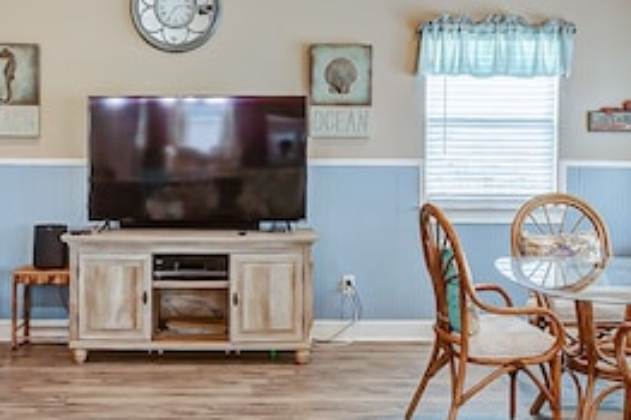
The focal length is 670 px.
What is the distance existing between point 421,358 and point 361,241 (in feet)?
2.62

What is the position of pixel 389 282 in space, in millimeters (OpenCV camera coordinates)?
(464, 443, 4395)

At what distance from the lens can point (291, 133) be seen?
3.99 metres

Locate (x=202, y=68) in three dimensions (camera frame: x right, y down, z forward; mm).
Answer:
(-721, -905, 4158)

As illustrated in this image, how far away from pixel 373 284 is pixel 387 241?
0.29 metres

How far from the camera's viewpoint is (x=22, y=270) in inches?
159

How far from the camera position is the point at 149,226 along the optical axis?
4014 mm

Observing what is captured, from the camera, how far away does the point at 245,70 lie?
419cm

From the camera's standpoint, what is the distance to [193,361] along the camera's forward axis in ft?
12.9

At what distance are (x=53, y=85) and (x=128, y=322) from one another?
1.57m

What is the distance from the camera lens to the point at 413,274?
4395 mm

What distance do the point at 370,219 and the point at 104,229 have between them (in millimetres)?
1660

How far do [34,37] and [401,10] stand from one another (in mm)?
2339

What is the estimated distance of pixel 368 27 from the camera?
4224mm

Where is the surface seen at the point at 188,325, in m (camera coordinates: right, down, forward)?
(-0.76, 0.66, 4.00)

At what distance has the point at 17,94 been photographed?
13.5 feet

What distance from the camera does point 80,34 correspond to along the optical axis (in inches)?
161

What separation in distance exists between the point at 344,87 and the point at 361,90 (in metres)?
0.11
